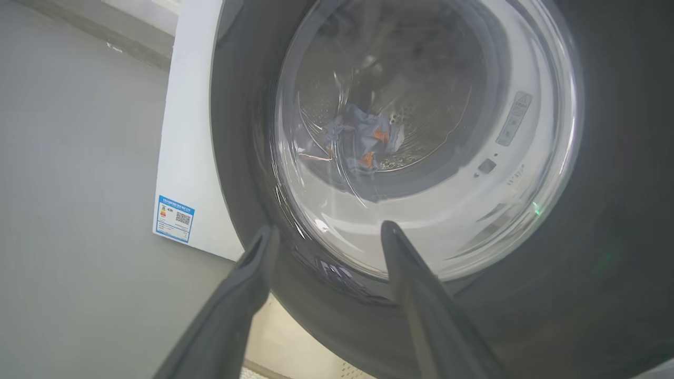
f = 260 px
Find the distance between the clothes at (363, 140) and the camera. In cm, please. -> About 47.0 centimeters.
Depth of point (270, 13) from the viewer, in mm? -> About 289 millimeters.
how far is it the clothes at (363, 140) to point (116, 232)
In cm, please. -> About 54.5 centimeters.
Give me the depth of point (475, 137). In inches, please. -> About 16.2 inches.
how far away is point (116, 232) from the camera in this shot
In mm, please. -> About 517 millimeters.
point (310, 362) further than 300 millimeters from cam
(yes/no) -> Yes.
